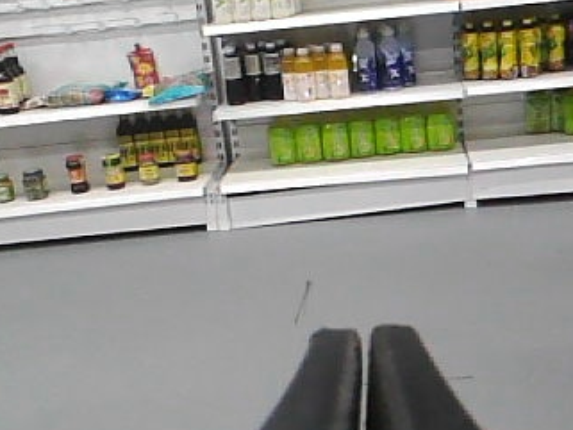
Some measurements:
What depth does the camera see the surface at (2, 370) at?
(1) 2.30 m (2) 4.17 m
Answer: 1
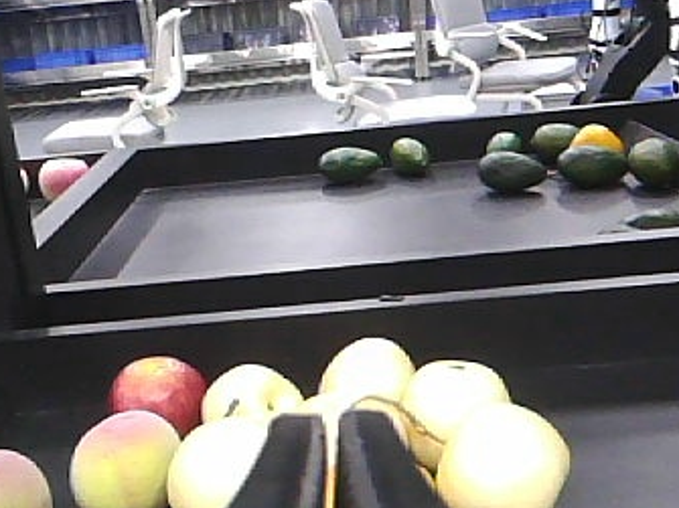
What depth does the camera see the surface at (420, 160) at?
(1) 1.54 m (2) 3.21 m
Answer: 1
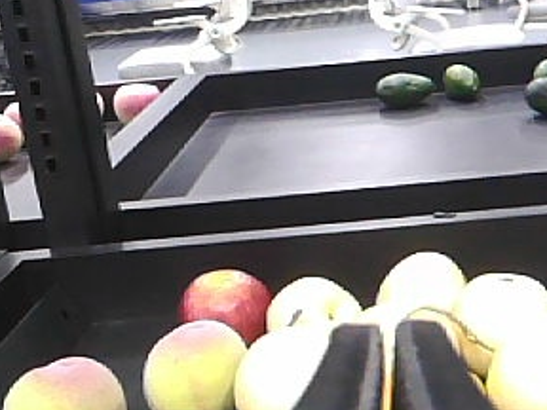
What depth does the camera see the surface at (356, 118) at?
(1) 1.50 m (2) 1.03 m (3) 3.19 m (4) 2.19 m
Answer: 1
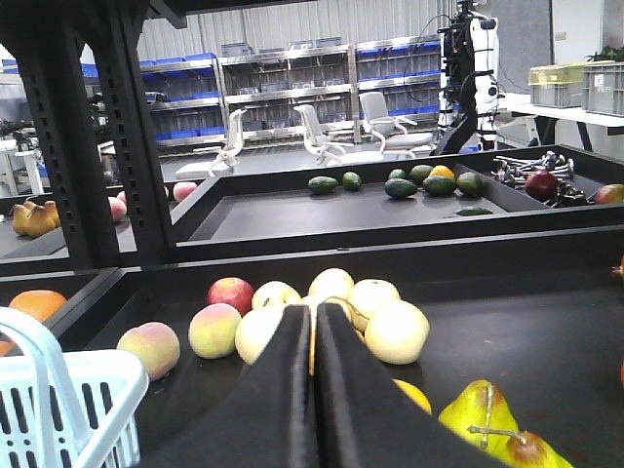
What depth does the camera see the surface at (201, 275) at?
(1) 0.24 m (2) 0.86 m (3) 0.46 m
Answer: 2
